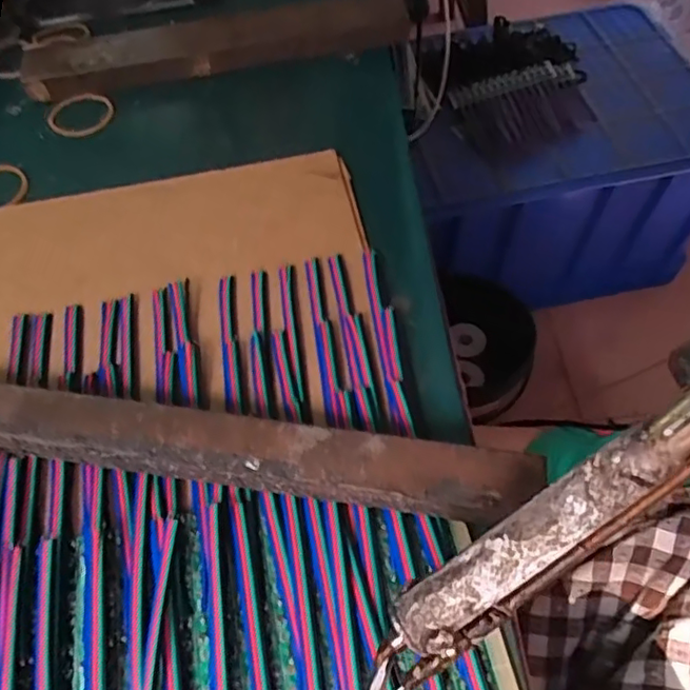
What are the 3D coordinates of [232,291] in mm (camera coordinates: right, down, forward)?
(-47, -22, 259)

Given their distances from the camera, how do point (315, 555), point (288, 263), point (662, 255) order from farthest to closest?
1. point (662, 255)
2. point (288, 263)
3. point (315, 555)

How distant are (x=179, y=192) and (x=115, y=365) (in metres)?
0.092

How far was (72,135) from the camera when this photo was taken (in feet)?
1.055

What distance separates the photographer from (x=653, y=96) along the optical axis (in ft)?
3.199

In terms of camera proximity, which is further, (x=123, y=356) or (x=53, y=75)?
(x=53, y=75)

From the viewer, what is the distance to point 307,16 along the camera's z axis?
1.101 ft

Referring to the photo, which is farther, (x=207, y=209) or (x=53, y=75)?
(x=53, y=75)

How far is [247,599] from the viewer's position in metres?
0.195

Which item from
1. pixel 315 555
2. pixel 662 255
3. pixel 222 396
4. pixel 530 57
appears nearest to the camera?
pixel 315 555

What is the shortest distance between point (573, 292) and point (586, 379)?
0.188 metres

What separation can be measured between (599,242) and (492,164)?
0.813 feet

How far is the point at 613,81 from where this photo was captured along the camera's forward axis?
1013 millimetres

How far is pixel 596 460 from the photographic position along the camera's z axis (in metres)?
0.138

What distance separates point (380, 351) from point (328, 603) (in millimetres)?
91

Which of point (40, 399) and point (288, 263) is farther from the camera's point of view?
point (288, 263)

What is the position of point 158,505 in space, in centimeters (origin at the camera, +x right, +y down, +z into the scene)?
(-6.2, 5.3, 20.7)

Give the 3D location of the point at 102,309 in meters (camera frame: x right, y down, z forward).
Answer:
(-0.099, -0.015, 0.256)

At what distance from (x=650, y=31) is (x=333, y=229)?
43.25 inches

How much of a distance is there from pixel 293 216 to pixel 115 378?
4.06 inches

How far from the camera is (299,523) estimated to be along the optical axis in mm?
204

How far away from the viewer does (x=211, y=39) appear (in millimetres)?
336

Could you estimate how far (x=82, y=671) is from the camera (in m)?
0.186
